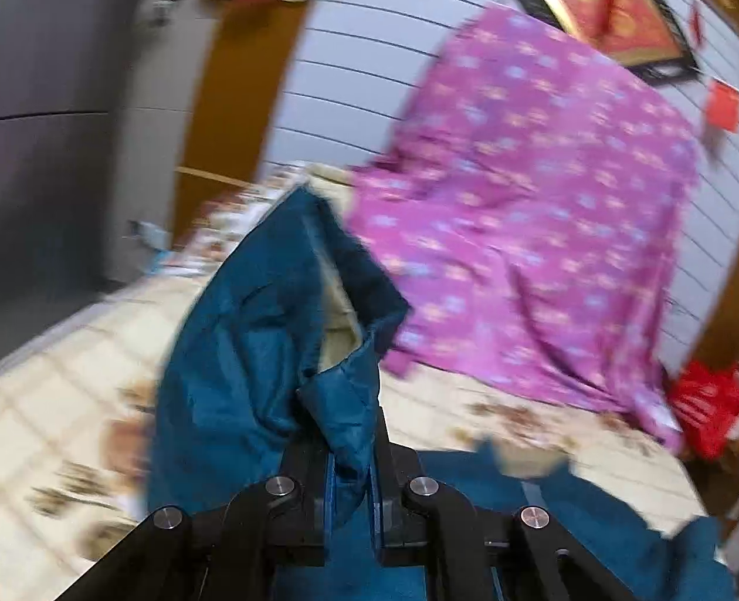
The jacket located at (616, 541) appears at a camera distance of 35.8 centimeters.
Relative to the spot at (149, 328), the spot at (610, 245) is further back by 40.2 centimeters.
The spot at (48, 402) has a depth from the camera of 29.3 centimeters.
The camera is separated from the spot at (299, 116) by 103.2 centimeters.
When the spot at (317, 30) and the spot at (450, 244) are compared by distance to the camera, the closer is the spot at (450, 244).
The depth at the spot at (279, 524) is 6.2 centimeters.
